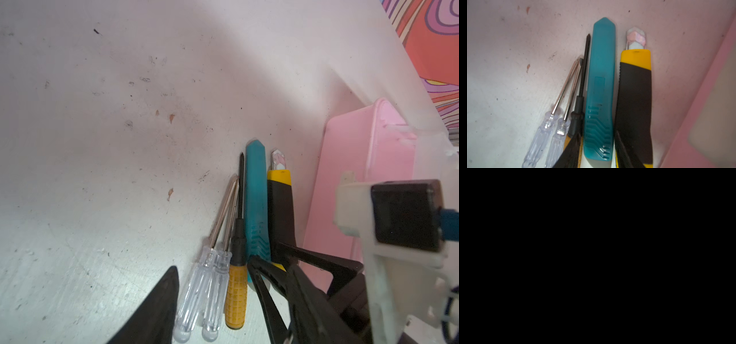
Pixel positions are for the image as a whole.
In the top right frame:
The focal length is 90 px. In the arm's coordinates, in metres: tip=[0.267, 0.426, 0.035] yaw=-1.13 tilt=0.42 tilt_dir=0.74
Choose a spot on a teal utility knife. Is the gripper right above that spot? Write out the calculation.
Teal utility knife: at (601, 87)
Going straight down, the gripper lands at: (595, 134)
Gap right in the picture ≈ 0.006 m
Gap up in the picture ≈ 0.047 m
Picture right, in the arm's axes = (cos(yaw), sin(yaw)) = (cos(-1.13), sin(-1.13)) = (0.427, -0.904)
Picture up, in the arm's axes = (-sin(yaw), cos(yaw)) = (0.904, 0.427)
Move = gap right × picture right + gap up × picture up = 0.006 × (0.427, -0.904) + 0.047 × (0.904, 0.427) = (0.045, 0.015) m
Target = tip + move = (0.267, 0.426) + (0.045, 0.015) = (0.312, 0.441) m
Distance to move = √(0.045² + 0.015²) = 0.047 m
Lined up (within 0.02 m)? 0.047 ≥ 0.02, so no
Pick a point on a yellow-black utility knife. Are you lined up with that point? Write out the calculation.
Yellow-black utility knife: at (634, 90)
Going straight down, the gripper lands at: (595, 134)
Gap right in the picture ≈ 0.039 m
Gap up in the picture ≈ 0.045 m
Picture right, in the arm's axes = (cos(yaw), sin(yaw)) = (cos(-1.13), sin(-1.13)) = (0.427, -0.904)
Picture up, in the arm's axes = (-sin(yaw), cos(yaw)) = (0.904, 0.427)
Move = gap right × picture right + gap up × picture up = 0.039 × (0.427, -0.904) + 0.045 × (0.904, 0.427) = (0.057, -0.016) m
Target = tip + move = (0.267, 0.426) + (0.057, -0.016) = (0.324, 0.410) m
Distance to move = √(0.057² + (-0.016)²) = 0.059 m
Lined up (within 0.02 m)? 0.059 ≥ 0.02, so no
